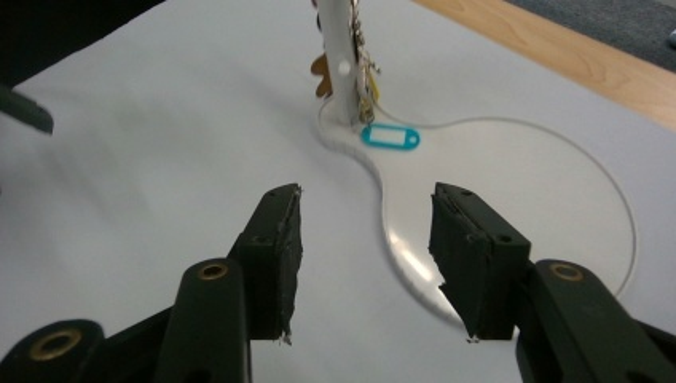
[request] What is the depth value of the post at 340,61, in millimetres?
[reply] 241 millimetres
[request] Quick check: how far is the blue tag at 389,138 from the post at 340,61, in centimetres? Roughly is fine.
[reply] 8 centimetres
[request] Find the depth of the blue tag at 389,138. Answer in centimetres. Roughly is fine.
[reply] 29 centimetres
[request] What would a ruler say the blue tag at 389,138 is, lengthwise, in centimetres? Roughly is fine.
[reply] 5 centimetres
